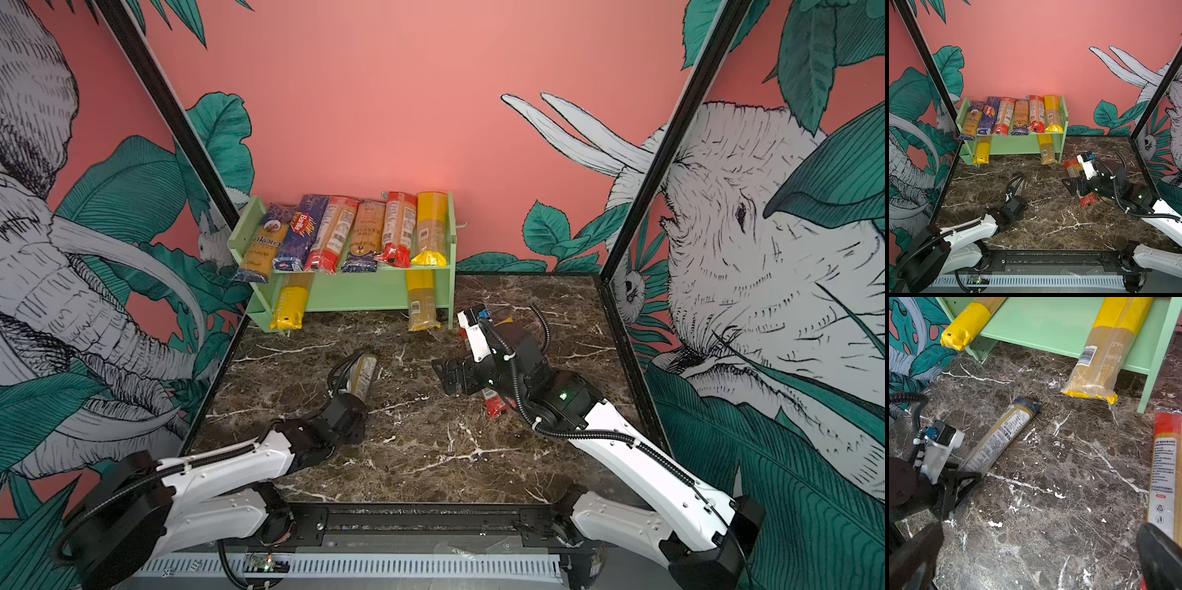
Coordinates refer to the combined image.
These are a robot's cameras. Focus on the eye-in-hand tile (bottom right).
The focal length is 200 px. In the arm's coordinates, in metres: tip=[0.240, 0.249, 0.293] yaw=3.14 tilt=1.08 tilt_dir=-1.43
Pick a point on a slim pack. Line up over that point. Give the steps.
Slim pack: at (1000, 435)
Going straight down, the gripper lands at: (1081, 554)
Offset right in the image ≈ -0.147 m
Offset up in the image ≈ 0.211 m
Image right, in the arm's axes = (cos(yaw), sin(yaw)) = (cos(3.14), sin(3.14)) = (-1.000, 0.002)
Image up, in the arm's axes = (-sin(yaw), cos(yaw)) = (-0.002, -1.000)
Move = offset right * image right + offset up * image up = -0.147 * (-1.000, 0.002) + 0.211 * (-0.002, -1.000) = (0.147, -0.211) m
New position = tip + move = (0.240, 0.249) + (0.147, -0.211) = (0.387, 0.038) m
Length of the move = sqrt(0.147^2 + (-0.211)^2) = 0.257 m
Lined up to begin with (within 0.02 m)? 0.257 >= 0.02, so no
